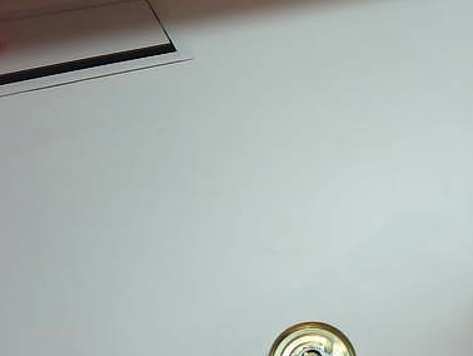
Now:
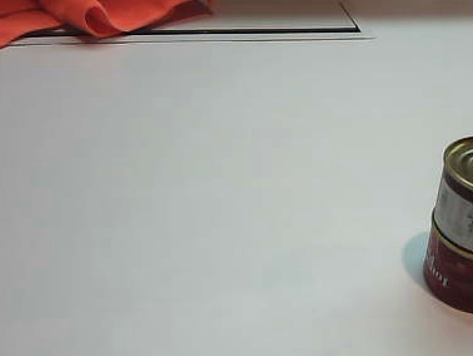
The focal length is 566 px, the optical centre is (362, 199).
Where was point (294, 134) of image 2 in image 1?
[126, 233]
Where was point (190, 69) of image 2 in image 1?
out of view
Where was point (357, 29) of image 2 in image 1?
[171, 46]
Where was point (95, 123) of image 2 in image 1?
out of view
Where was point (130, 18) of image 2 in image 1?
out of view
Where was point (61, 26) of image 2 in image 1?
out of view
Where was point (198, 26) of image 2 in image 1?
out of view
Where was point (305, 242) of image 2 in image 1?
out of view
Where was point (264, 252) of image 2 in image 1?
out of view
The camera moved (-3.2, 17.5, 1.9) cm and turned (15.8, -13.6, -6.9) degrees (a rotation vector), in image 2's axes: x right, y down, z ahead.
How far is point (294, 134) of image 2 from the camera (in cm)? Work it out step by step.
Match in image 1: (126, 233)
Lens distortion: small
Without the rotation = (126, 233) rotated by (-15.8, 13.6, 6.9) degrees = (253, 368)
Shift in y = 368 - 134 = 234 px
Pixels from centre = 368 - 199 = 169 px
Depth = (focal length * move down - pixels from centre * move ahead) / shift = (566 * 17.5 - 169 * 1.9) / 234 = (9905 - 321.1) / 234 = 9583.9 / 234 = 41.0 cm
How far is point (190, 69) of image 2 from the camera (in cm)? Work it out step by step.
Match in image 1: out of view, so can't triangulate
Estimated depth ~ 47.9 cm
